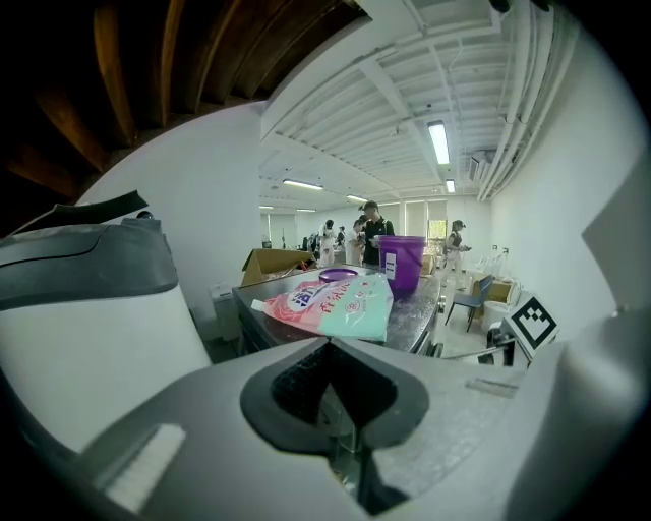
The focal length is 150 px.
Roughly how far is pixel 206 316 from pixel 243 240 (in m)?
0.78

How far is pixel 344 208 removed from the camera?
472.6 cm

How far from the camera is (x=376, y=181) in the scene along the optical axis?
4059 mm

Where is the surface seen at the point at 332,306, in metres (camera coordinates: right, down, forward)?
(0.008, 0.074, 0.247)

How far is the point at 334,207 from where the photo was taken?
4.84m

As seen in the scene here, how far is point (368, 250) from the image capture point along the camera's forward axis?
2116 millimetres

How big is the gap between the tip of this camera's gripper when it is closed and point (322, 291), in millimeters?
190

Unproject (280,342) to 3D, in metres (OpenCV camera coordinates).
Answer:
(-0.078, 0.135, 0.235)

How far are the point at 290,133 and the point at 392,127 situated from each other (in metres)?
1.51

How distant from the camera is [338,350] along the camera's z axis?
0.09m

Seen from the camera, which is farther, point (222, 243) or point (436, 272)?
point (436, 272)

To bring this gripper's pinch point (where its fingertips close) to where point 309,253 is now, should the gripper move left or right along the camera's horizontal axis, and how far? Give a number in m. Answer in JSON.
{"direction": "left", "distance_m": 0.155}

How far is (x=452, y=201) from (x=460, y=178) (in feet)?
4.19

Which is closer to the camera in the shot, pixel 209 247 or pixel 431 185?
pixel 209 247

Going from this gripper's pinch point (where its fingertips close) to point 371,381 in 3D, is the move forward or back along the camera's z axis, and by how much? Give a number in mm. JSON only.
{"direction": "back", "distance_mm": 46}

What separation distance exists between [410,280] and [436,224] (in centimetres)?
524.2

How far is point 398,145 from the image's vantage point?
2.15 meters

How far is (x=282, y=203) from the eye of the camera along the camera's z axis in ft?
14.42

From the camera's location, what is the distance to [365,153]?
2.57m

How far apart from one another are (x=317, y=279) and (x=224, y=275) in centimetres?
109.8

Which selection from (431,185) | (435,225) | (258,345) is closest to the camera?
(258,345)

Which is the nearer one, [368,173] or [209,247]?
[209,247]

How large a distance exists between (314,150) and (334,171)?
40.45 inches

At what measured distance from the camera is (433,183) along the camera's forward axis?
3.70 metres

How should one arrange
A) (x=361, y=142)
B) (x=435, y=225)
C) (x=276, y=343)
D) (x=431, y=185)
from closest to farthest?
1. (x=276, y=343)
2. (x=361, y=142)
3. (x=431, y=185)
4. (x=435, y=225)

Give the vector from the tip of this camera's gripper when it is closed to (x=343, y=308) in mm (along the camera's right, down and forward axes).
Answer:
(18, 21, 127)

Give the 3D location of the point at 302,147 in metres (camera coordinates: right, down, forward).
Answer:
(-0.427, -2.017, 2.301)
